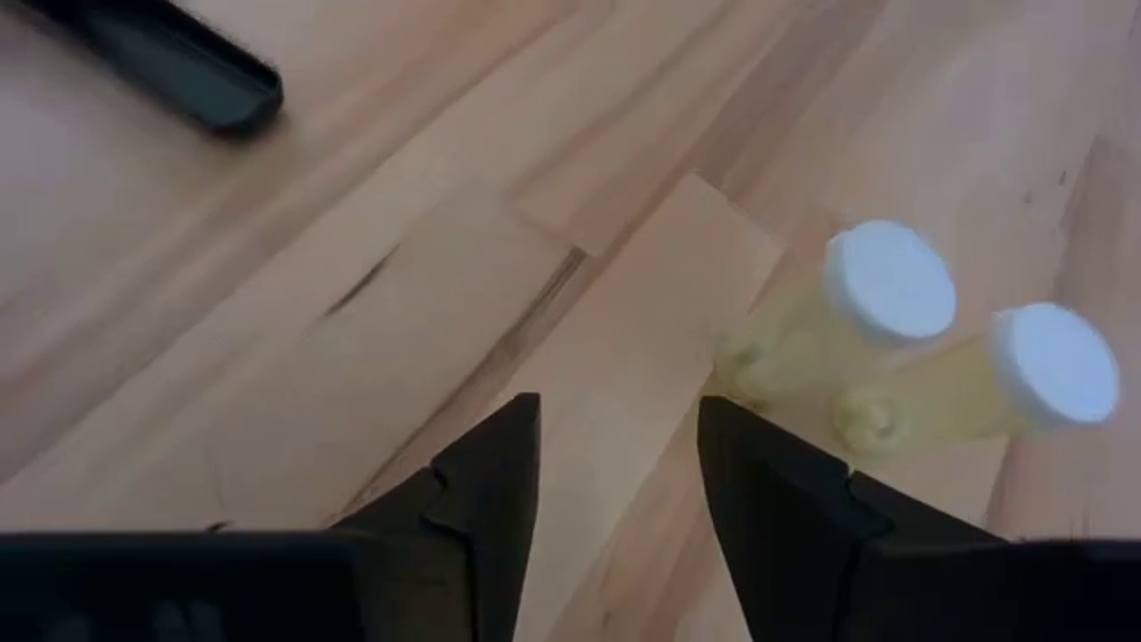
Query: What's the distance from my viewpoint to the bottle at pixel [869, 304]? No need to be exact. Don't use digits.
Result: Eleven centimetres
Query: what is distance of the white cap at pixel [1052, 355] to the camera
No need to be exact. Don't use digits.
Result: Twelve centimetres
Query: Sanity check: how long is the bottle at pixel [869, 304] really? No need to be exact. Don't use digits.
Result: Seven centimetres
